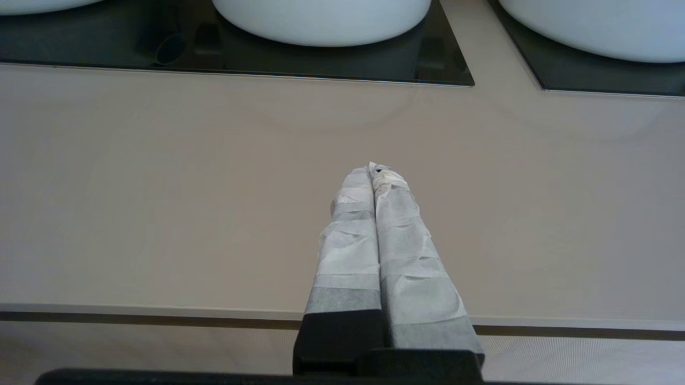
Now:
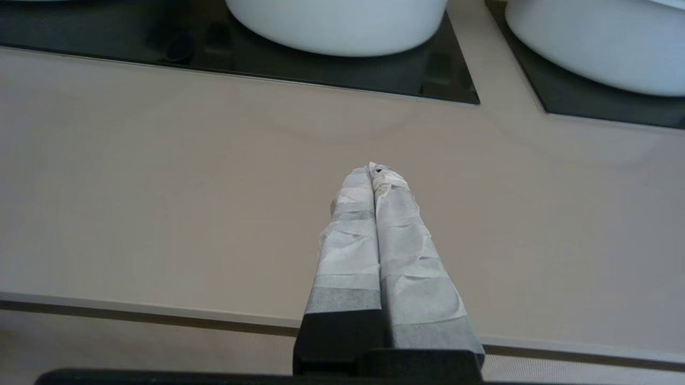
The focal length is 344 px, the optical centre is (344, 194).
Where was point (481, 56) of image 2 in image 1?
[474, 37]
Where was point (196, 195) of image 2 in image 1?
[194, 196]
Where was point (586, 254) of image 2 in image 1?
[591, 229]
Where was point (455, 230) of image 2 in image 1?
[456, 214]
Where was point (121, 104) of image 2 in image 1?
[114, 110]
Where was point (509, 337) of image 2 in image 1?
[516, 316]
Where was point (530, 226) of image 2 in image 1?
[532, 204]
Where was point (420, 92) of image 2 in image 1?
[414, 77]
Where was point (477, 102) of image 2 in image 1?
[472, 84]
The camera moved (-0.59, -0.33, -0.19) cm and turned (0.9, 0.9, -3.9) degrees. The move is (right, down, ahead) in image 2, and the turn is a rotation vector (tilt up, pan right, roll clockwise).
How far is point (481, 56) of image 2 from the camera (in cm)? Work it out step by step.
Match in image 1: (474, 37)
Lens distortion: small
With the camera's turn undone = (474, 37) rotated by (-0.9, -0.9, 3.9) degrees = (477, 53)
Parallax in x = 477 - 481 = -4 px, too small to triangulate
Depth: about 45.1 cm
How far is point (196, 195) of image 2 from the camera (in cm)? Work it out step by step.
Match in image 1: (194, 196)
Lens distortion: small
With the camera's turn undone = (194, 196) rotated by (-0.9, -0.9, 3.9) degrees = (188, 191)
Parallax in x = 188 - 196 = -8 px, too small to triangulate
Depth: about 26.9 cm
